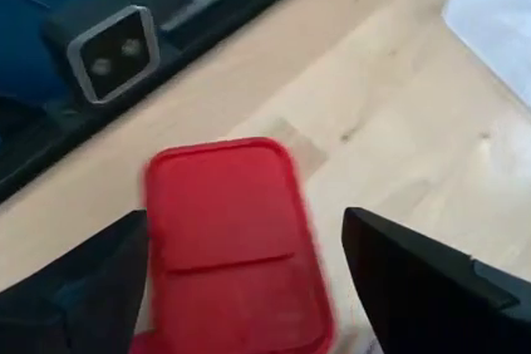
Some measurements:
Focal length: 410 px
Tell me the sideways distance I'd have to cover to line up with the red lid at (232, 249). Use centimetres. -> left 0.3 cm
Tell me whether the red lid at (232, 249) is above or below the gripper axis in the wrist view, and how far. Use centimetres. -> down 0.4 cm
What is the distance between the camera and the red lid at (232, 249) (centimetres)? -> 10.9 cm
